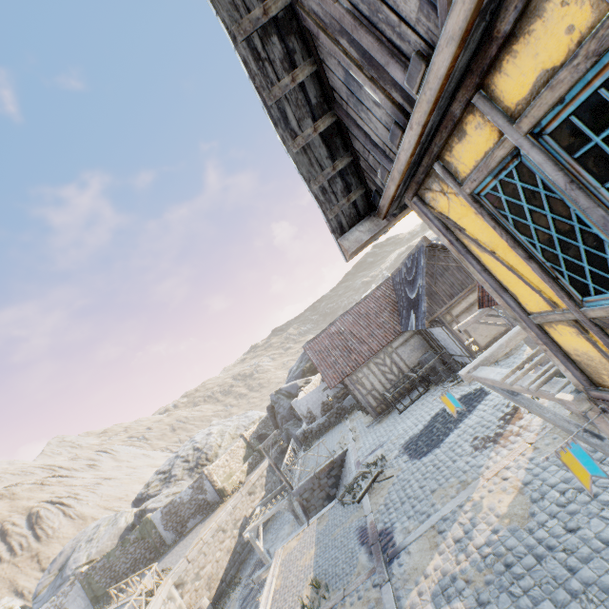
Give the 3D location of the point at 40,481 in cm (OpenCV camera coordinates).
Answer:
(-5165, 3471, 5956)

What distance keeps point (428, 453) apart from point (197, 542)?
19150mm

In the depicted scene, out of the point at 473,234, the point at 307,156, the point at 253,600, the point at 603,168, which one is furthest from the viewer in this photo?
the point at 253,600

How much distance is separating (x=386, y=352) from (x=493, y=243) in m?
15.5

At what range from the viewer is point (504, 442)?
8.36m

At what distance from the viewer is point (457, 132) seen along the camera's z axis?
7.91 ft

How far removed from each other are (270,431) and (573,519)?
112ft

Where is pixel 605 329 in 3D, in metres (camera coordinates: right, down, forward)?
(2.46, 0.21, 2.48)

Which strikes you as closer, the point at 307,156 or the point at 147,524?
the point at 307,156

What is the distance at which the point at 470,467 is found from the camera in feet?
27.7

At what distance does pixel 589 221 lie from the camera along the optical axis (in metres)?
2.00

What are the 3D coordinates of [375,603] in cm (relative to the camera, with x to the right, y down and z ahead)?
(157, 664, 676)

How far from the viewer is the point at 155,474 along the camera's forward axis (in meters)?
37.8

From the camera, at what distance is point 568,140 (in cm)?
178

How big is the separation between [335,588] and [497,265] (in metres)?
9.44

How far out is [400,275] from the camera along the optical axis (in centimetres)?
1839

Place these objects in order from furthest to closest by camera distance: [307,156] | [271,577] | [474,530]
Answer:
[271,577]
[474,530]
[307,156]

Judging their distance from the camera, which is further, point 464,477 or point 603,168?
point 464,477

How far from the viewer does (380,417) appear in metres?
17.1

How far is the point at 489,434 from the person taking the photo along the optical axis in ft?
30.0

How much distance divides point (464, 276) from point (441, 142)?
13.0m

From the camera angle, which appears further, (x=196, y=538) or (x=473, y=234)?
(x=196, y=538)

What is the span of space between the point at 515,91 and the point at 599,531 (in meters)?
6.87
